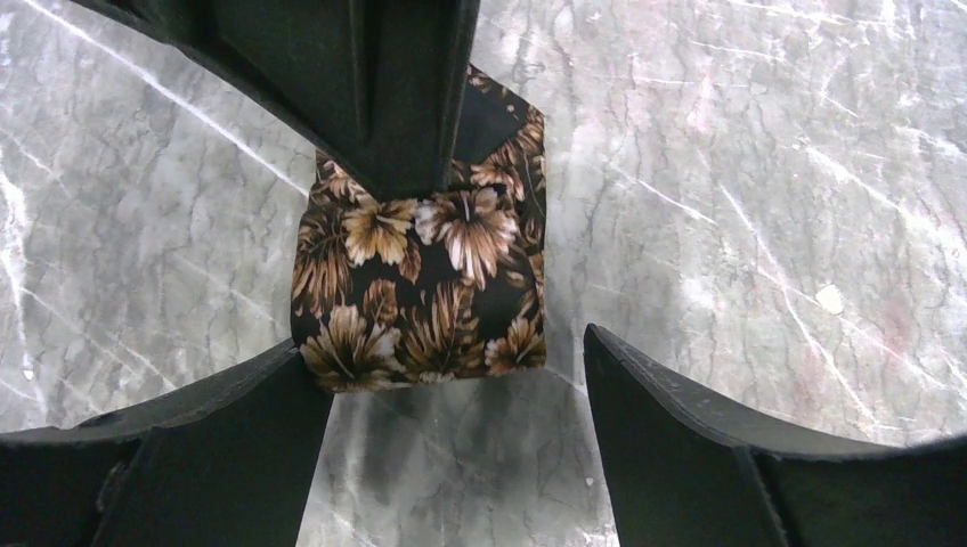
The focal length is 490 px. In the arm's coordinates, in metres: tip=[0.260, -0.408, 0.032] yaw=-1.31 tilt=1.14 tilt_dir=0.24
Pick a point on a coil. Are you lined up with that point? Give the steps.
Coil: pixel (422, 285)
Spot straight below the gripper: (462, 334)
Error right in the image ≈ -0.009 m
Error up in the image ≈ 0.005 m
Image right, in the arm's axes = (cos(yaw), sin(yaw)) = (cos(-1.31), sin(-1.31)) = (0.258, -0.966)
Image up, in the arm's axes = (-sin(yaw), cos(yaw)) = (0.966, 0.258)
Move = error right * image right + error up * image up = -0.009 * (0.258, -0.966) + 0.005 * (0.966, 0.258) = (0.003, 0.010) m
Goal = tip + move = (0.260, -0.408) + (0.003, 0.010) = (0.263, -0.398) m
Distance to move = sqrt(0.003^2 + 0.010^2) = 0.010 m
Lined up (within 0.02 m)? 0.010 < 0.02, so yes
